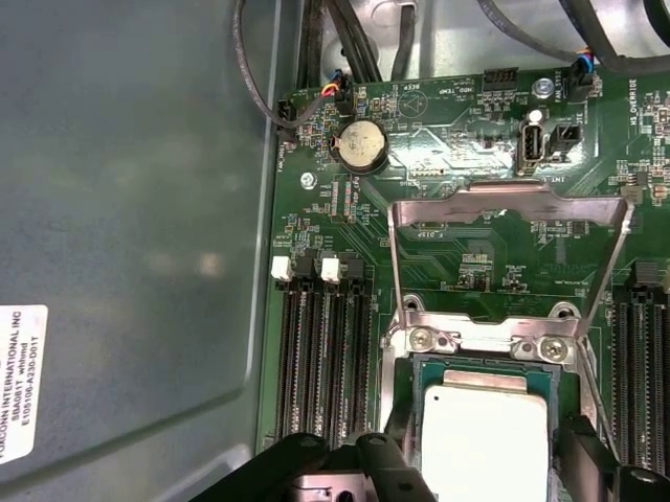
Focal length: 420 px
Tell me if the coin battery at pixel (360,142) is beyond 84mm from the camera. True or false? True
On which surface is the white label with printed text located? The white label is on the grey metal panel at the left.
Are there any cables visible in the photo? Yes, several dark cables are visible along the top of the photo.
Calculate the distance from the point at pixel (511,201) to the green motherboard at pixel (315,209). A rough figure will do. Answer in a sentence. My estimate is 76mm.
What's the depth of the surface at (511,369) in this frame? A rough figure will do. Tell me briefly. About 146mm from the camera.
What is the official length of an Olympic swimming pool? Fifty metres.
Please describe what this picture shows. The picture shows a green computer circuit board inside a grey metal case, with memory slots, a processor socket whose metal frame is raised, several cables, and dark gripper fingers at the bottom edge.
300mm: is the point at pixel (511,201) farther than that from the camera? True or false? False
